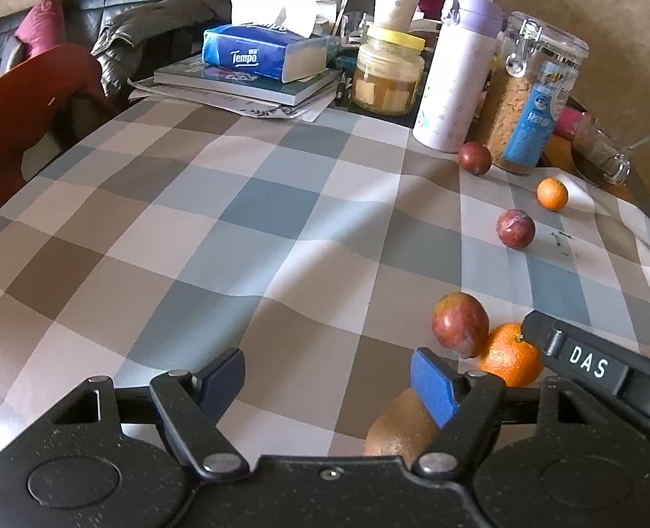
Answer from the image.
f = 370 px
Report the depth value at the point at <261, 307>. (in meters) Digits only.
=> 0.214
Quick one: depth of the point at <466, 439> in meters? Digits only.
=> 0.064
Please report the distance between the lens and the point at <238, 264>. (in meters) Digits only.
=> 0.243
